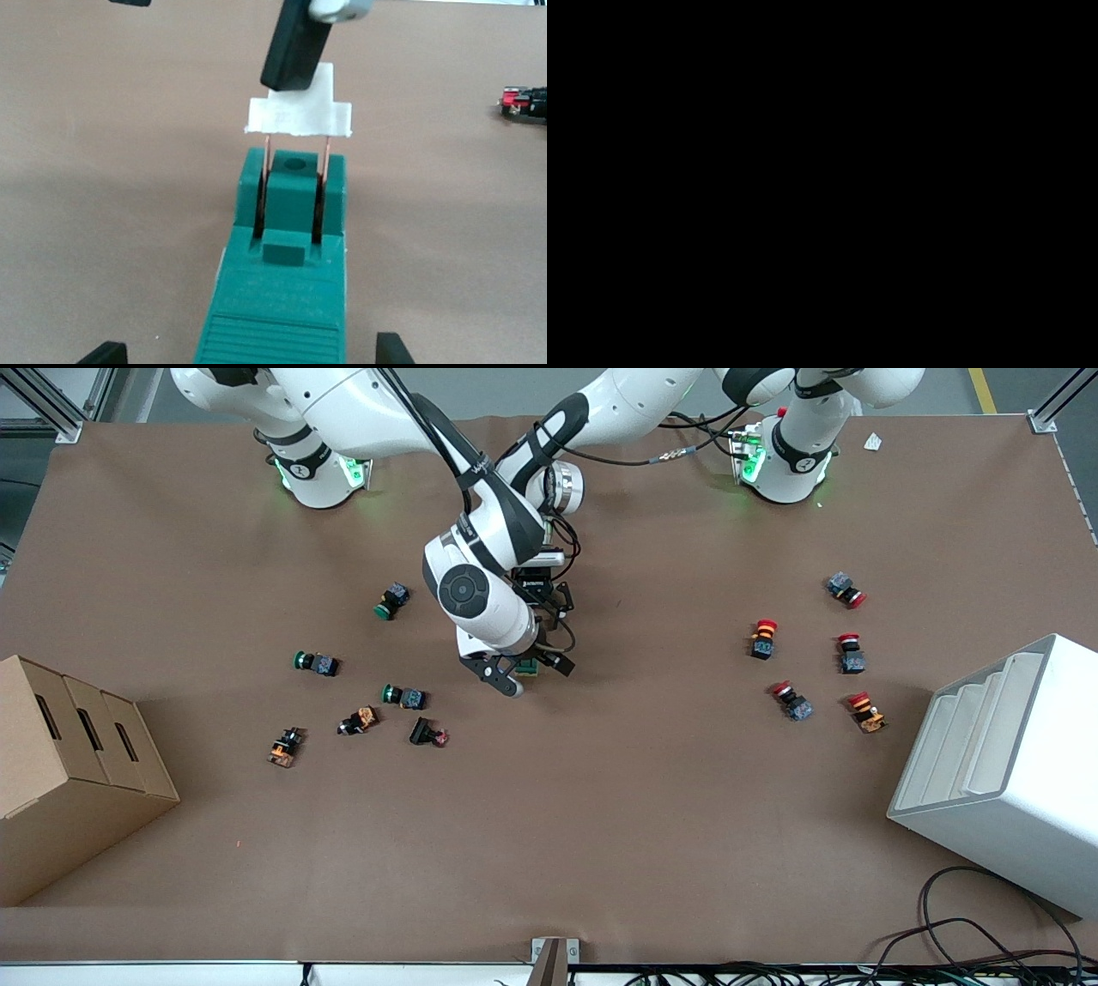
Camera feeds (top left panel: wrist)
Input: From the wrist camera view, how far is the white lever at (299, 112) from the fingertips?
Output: 10 cm
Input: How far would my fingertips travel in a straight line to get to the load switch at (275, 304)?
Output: 4 cm
